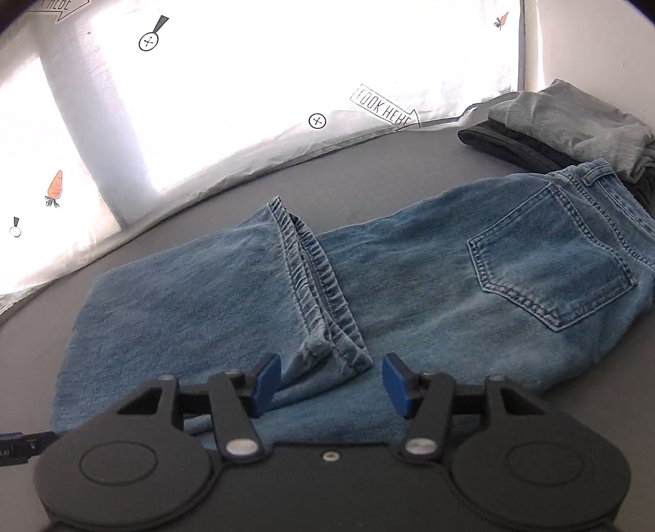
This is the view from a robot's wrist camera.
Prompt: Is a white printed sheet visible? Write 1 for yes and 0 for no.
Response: 1

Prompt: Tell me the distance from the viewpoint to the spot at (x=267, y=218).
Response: 32.1 cm

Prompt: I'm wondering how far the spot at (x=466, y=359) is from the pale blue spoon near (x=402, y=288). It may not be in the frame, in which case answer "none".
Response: none

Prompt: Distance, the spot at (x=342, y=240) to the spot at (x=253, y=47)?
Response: 31.0 cm

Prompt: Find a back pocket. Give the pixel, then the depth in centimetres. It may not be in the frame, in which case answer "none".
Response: (x=549, y=278), 18.5 cm

